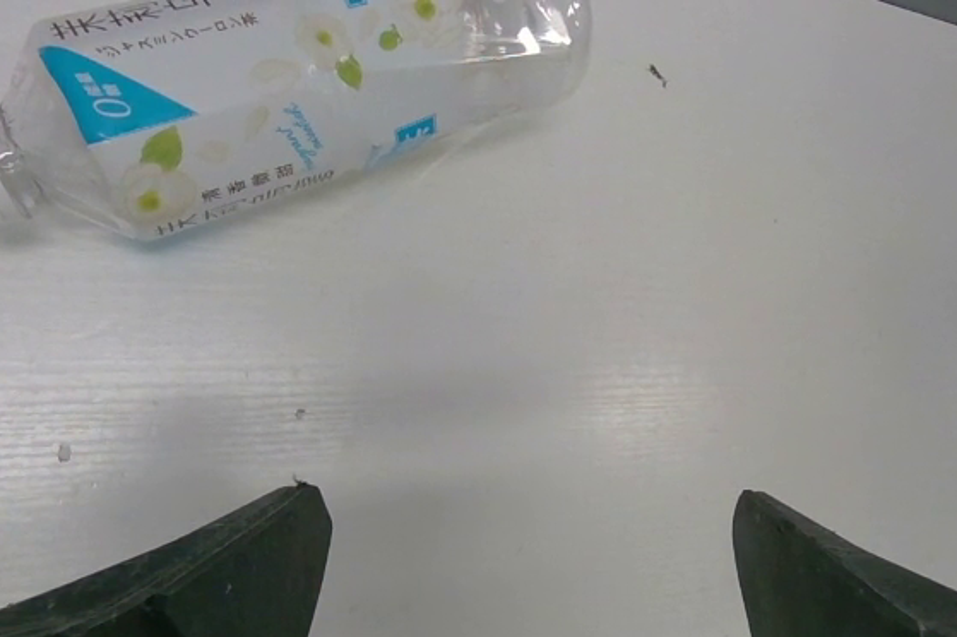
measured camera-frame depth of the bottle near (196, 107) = 20.6 centimeters
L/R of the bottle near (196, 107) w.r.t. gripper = left
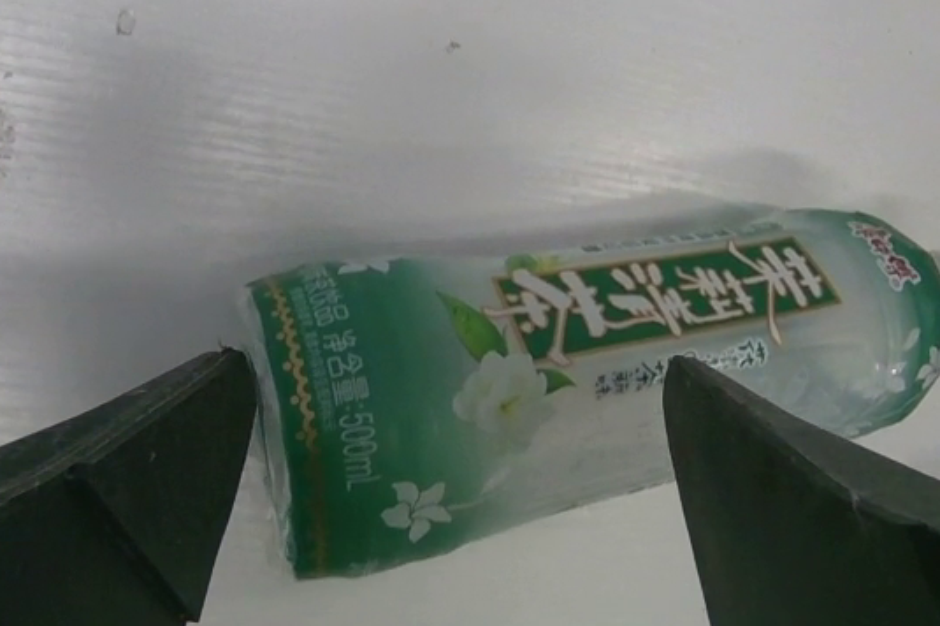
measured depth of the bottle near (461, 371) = 14.0 centimeters
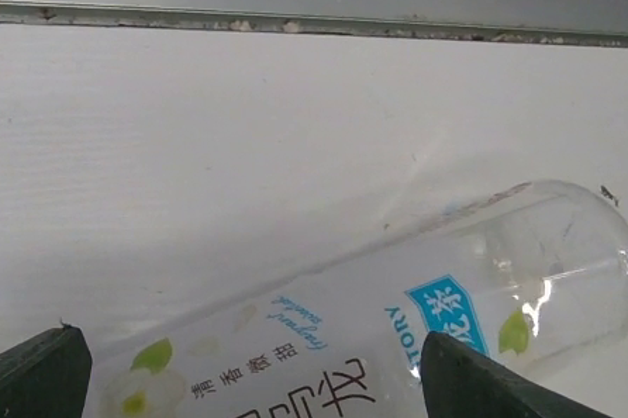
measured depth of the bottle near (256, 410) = 15.2 centimeters
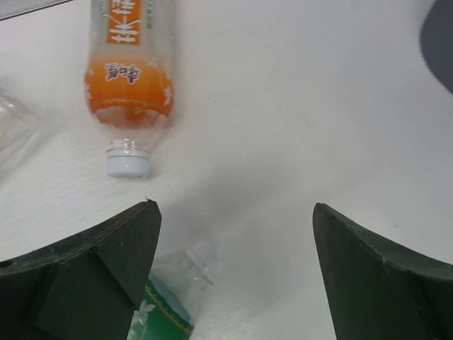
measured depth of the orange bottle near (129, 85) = 20.4 centimeters
